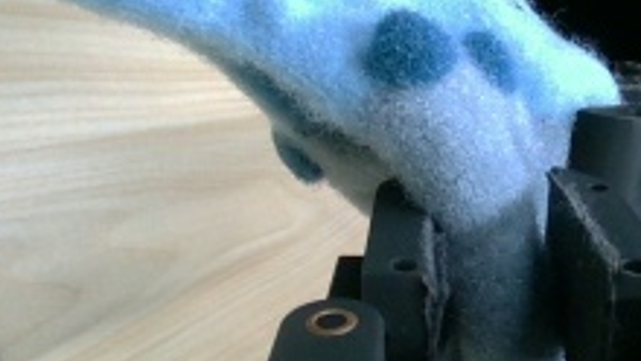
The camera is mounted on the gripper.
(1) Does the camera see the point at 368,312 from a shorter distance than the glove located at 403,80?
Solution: Yes.
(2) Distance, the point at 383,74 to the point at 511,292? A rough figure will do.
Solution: Roughly 3 centimetres.
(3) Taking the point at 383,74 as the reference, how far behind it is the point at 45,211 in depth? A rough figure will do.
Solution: Roughly 15 centimetres.
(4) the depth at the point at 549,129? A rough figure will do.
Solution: Roughly 10 centimetres.
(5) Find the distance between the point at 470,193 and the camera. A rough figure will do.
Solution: Roughly 8 centimetres.
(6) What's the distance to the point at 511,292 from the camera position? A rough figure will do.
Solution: Roughly 8 centimetres.
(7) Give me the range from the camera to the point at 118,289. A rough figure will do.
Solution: Roughly 24 centimetres.
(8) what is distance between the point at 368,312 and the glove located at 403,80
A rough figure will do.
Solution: Roughly 3 centimetres.
